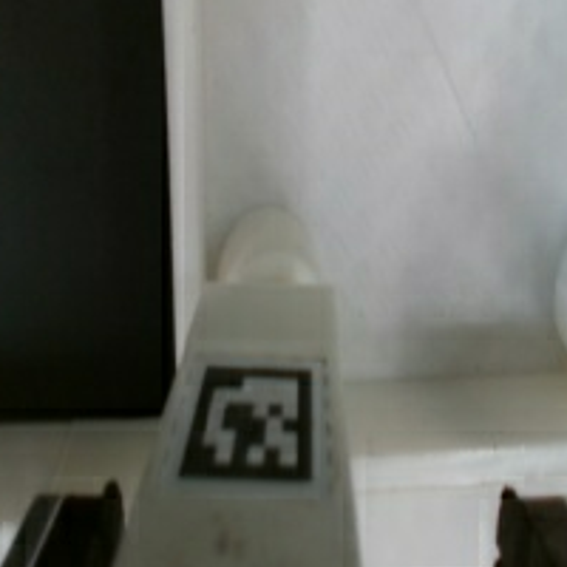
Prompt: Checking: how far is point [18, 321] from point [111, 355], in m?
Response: About 0.027 m.

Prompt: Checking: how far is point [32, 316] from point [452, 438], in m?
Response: About 0.128 m.

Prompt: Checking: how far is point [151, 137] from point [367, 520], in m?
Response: About 0.089 m.

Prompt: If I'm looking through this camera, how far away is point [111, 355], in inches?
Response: About 5.5 in.

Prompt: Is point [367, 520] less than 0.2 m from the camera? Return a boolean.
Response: True

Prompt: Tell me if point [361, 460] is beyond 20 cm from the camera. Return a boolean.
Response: False

